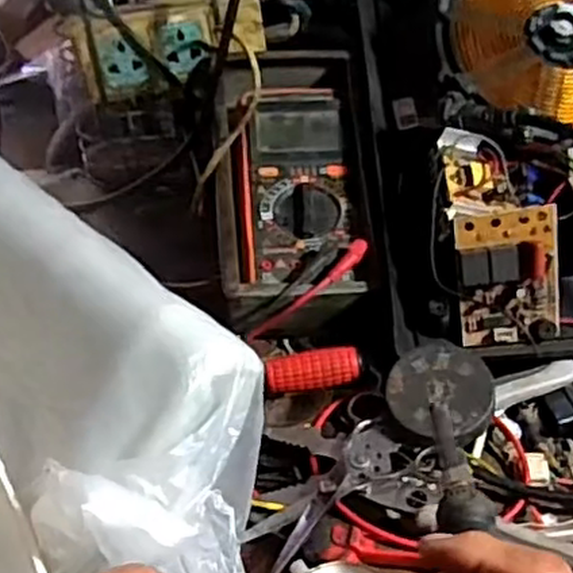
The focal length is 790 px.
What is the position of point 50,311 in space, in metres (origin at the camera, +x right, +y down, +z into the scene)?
(-0.108, 0.013, 0.374)

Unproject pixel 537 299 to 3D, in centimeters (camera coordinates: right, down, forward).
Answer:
(14.8, 0.8, 46.0)

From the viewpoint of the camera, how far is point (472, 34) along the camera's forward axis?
548 millimetres

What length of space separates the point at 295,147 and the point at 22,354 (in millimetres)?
258

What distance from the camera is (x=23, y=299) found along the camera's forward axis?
1.262 feet

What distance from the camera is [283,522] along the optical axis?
376 millimetres

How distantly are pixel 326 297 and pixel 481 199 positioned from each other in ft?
0.371

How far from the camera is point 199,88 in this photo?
0.615m

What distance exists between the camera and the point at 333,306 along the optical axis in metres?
0.510

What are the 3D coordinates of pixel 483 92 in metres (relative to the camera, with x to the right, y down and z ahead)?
(0.128, -0.122, 0.531)

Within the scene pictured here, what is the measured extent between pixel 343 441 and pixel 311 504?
4.9 cm

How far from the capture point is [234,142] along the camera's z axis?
0.547 m

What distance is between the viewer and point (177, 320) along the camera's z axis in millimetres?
346

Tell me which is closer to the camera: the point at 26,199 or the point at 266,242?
the point at 26,199

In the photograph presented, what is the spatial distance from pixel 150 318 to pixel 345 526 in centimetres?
14.1

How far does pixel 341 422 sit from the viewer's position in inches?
17.17

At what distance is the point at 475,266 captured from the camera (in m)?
0.447

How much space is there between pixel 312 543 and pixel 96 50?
0.384 m

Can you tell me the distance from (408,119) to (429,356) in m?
0.213

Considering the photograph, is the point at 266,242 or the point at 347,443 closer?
the point at 347,443
